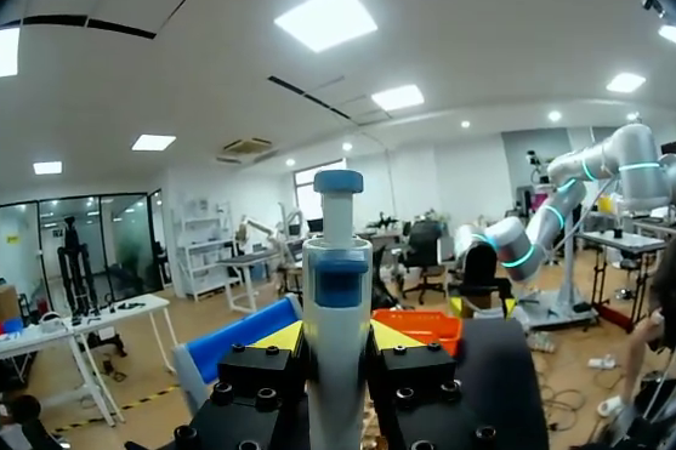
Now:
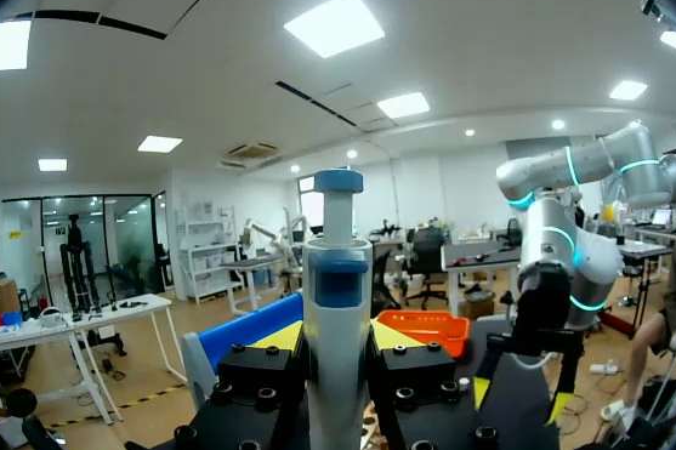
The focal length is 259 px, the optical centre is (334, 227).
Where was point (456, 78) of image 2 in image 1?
[451, 70]
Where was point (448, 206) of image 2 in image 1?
[444, 198]
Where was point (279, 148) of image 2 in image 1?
[274, 143]
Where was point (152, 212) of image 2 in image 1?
[148, 211]
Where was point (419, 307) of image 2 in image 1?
[416, 300]
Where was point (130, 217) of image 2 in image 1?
[127, 216]
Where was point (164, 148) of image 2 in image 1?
[158, 146]
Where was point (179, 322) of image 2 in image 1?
[177, 321]
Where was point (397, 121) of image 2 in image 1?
[391, 114]
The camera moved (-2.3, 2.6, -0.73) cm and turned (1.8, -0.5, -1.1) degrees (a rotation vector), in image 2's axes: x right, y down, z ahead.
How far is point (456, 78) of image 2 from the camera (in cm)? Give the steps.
In image 1: (451, 70)
Lens distortion: too large to triangulate
Depth by eye ≈ 232.3 cm
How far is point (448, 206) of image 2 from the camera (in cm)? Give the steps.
In image 1: (444, 198)
Lens distortion: too large to triangulate
Depth by eye ≈ 502.9 cm
